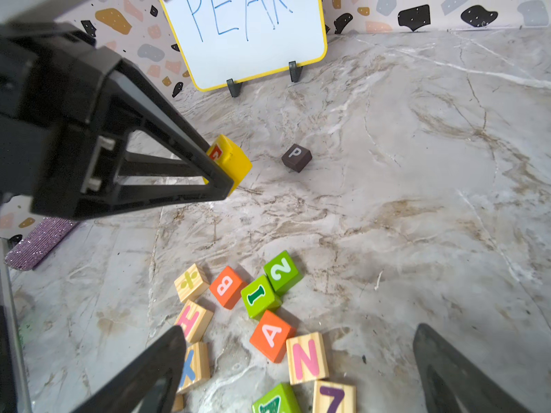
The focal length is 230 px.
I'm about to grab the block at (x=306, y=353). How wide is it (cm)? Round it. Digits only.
3
